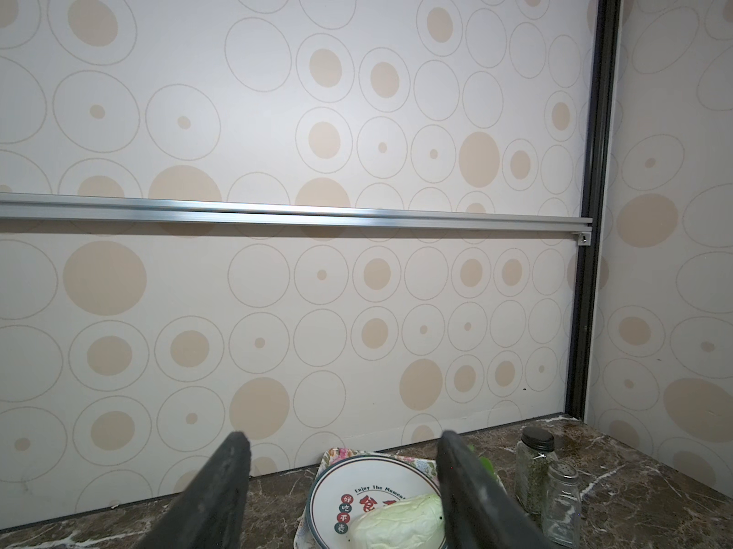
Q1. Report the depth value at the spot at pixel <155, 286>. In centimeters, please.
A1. Looks like 45.9 centimeters.

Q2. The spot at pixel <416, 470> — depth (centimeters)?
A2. Around 50.8 centimeters.

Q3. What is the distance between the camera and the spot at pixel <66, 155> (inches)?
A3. I'd estimate 15.7 inches.

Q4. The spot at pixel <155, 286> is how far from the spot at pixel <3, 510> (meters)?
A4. The distance is about 0.361 meters.

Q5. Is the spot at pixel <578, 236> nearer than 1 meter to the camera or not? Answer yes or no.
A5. Yes.

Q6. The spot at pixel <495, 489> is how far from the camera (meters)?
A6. I'd say 0.073 meters.

